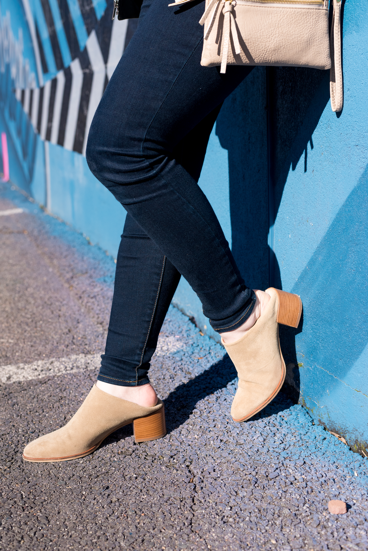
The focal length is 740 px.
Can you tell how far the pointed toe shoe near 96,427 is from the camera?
1.21 meters

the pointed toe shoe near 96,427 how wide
0.09 meters

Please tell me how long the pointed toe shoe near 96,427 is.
0.24 meters

